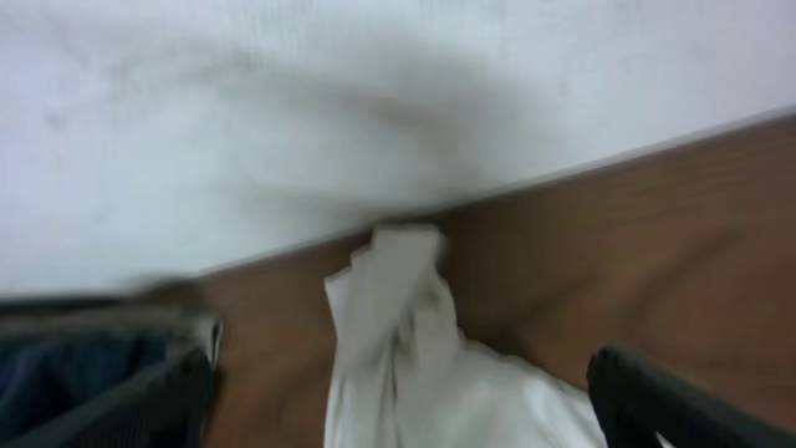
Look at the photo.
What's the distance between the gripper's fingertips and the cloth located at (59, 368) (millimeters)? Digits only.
179
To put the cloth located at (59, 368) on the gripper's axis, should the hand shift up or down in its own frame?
down
